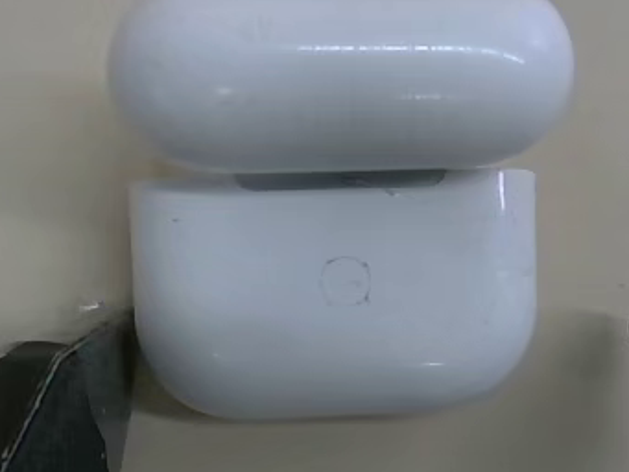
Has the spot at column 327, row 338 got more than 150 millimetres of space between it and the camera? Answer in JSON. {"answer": false}
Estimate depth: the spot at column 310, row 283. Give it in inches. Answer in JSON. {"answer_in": 3.3}
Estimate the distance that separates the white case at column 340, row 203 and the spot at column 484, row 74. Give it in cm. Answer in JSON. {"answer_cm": 2.2}
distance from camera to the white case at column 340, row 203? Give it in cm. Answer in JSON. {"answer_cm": 8.5}
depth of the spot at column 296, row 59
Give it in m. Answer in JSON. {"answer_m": 0.073}
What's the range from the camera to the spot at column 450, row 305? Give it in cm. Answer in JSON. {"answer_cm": 8.4}
